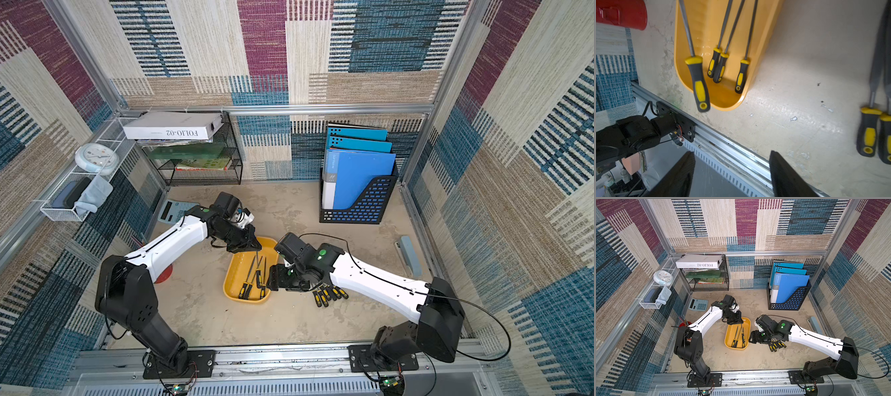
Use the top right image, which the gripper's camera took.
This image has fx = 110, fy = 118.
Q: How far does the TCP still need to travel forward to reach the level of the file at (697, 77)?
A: About 5.2 cm.
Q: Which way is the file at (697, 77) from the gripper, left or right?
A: Left.
